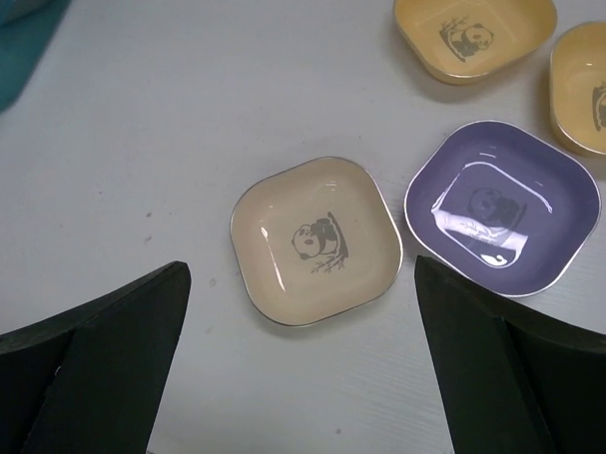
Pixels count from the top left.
> Tell me if the yellow plate seen at (591, 57) is up or down from the cream plate seen at (316, 241) in this photo.
A. up
B. down
A.
> Someone wants to drag the cream plate seen at (316, 241) to the yellow plate seen at (591, 57). Do they drag it right or left in the picture?
A. right
B. left
A.
> Given that the cream plate seen at (316, 241) won't move, must the purple plate seen at (500, 205) go left or right to reach it?
A. left
B. right
A.
> Would the fingertips end up beyond the purple plate seen at (500, 205) if the gripper moved forward exactly 30 cm?
A. No
B. Yes
B.
